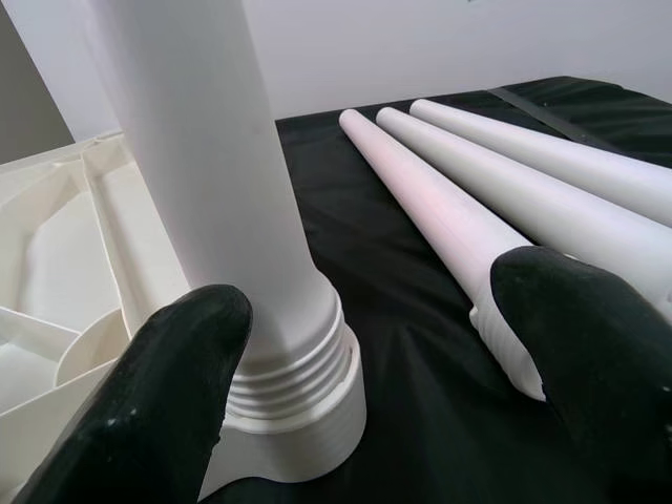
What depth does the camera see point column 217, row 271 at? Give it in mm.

Around 106mm

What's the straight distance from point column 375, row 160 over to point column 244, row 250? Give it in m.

Around 0.254m

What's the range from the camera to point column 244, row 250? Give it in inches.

Around 4.1in

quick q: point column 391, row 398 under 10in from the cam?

Yes

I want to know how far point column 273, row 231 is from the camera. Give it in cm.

Around 10.8cm

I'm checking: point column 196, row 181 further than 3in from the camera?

Yes

